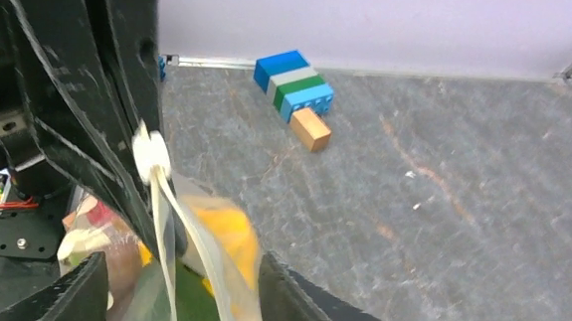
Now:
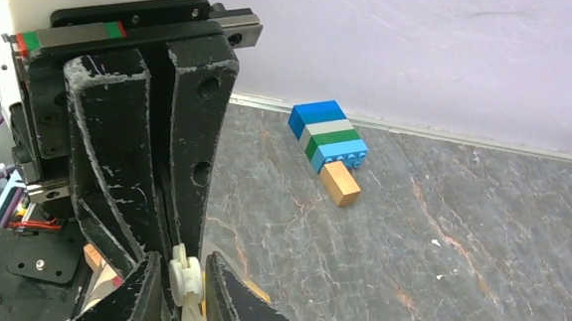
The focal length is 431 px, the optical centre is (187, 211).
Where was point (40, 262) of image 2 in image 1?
[21, 241]
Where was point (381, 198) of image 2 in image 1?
[352, 139]
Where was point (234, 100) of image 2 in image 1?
[197, 64]
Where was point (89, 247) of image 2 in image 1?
[68, 220]
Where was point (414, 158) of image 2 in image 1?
[381, 97]
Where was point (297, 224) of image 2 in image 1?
[273, 173]
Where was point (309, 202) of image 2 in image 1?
[282, 151]
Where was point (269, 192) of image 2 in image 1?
[241, 147]
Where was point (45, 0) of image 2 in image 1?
out of view
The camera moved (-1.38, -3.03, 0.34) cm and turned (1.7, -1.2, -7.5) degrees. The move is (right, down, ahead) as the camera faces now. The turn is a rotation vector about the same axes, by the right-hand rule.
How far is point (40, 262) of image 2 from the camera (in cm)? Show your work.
In image 1: (21, 241)
Lens distortion: small
Corrected for the turn = (21, 241) rotated by (-1.7, 1.2, 7.5) degrees = (28, 232)
Parallax in y = 232 - 262 = -30 px
Pixels from centre = 232 - 211 = 21 px
Depth = (focal length · move down - pixels from centre · move ahead) / parallax = (431 · (-3.03) - 21 · 0.34) / (-30) = (-1305.93 - 7.14) / (-30) = -1313.07 / (-30) = 43.8 cm
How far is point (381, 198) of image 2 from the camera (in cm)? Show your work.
In image 1: (352, 139)
Lens distortion: small
Corrected for the turn = (352, 139) rotated by (-1.7, 1.2, 7.5) degrees = (369, 174)
Parallax in y = 174 - 198 = -24 px
Pixels from centre = 174 - 211 = -37 px
Depth = (focal length · move down - pixels from centre · move ahead) / parallax = (431 · (-3.03) - (-37) · 0.34) / (-24) = (-1305.93 - (-12.58)) / (-24) = -1293.35 / (-24) = 53.9 cm
